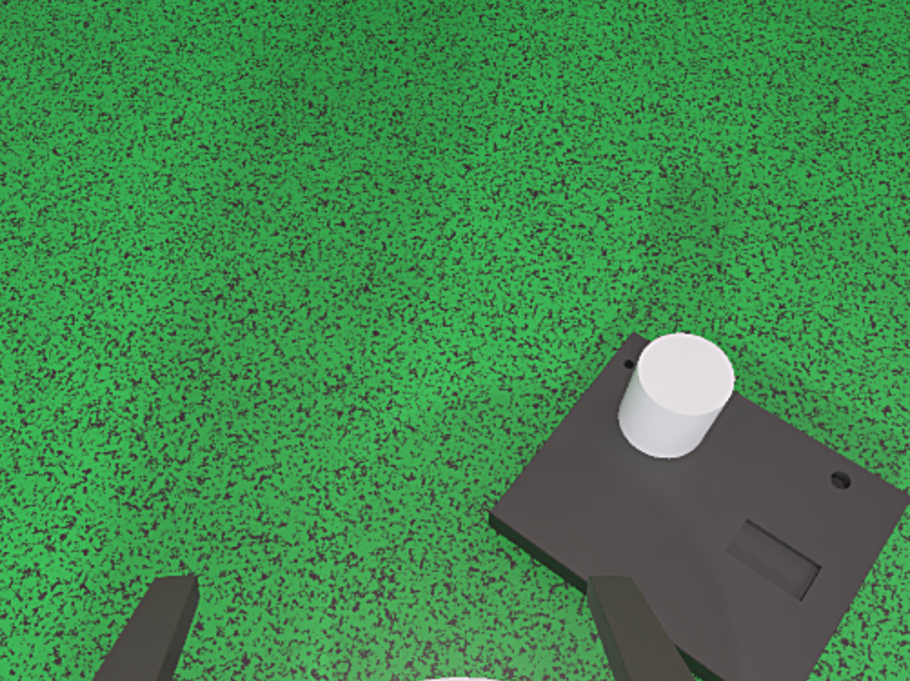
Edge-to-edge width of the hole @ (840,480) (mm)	9 millimeters
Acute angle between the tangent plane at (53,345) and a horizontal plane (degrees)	0°
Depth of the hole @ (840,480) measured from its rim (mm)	8 millimeters
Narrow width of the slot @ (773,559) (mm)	21 millimeters
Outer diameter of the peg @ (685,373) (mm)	43 millimeters
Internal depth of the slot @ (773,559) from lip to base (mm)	4 millimeters
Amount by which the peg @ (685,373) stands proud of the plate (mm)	47 millimeters
